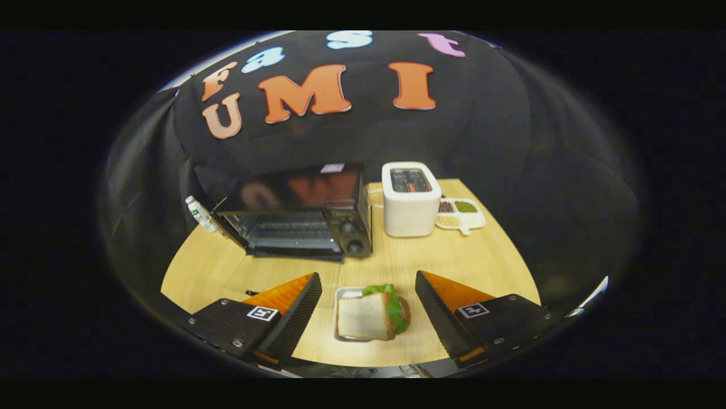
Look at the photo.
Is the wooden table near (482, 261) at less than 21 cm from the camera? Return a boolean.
false
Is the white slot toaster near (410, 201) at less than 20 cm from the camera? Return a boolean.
false
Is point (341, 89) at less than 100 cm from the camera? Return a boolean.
true
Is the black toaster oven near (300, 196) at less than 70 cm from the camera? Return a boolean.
true
